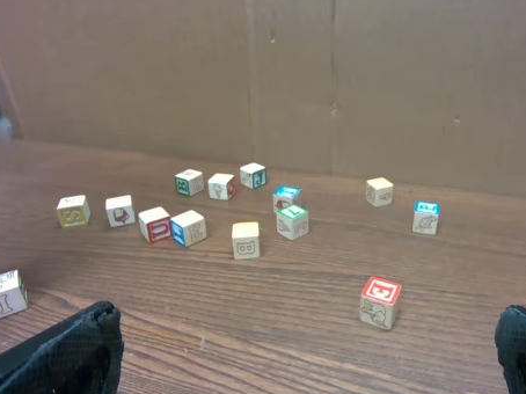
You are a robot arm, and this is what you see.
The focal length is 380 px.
the pale wooden cube at (0, 290) approach-axis distance ahead of gripper ... 19.4 cm
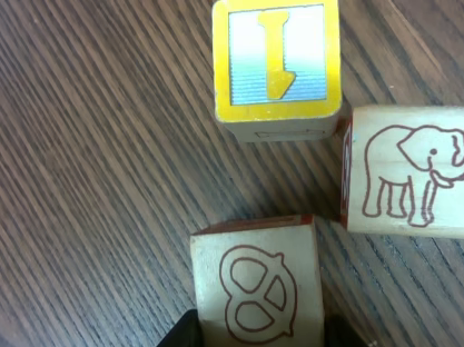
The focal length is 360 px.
the elephant cube at (417, 148) approach-axis distance ahead of gripper ... 0.5 cm
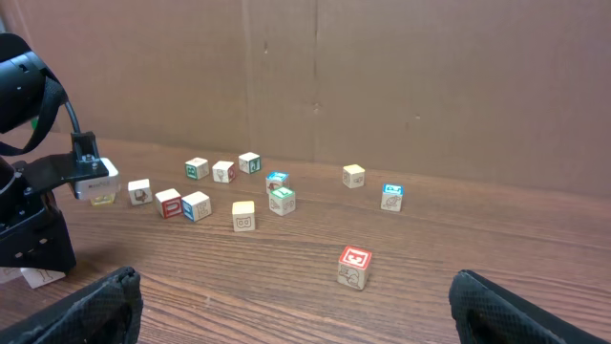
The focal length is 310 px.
the pale wooden cube at (355, 258) approach-axis distance ahead of gripper ... 19.4 cm
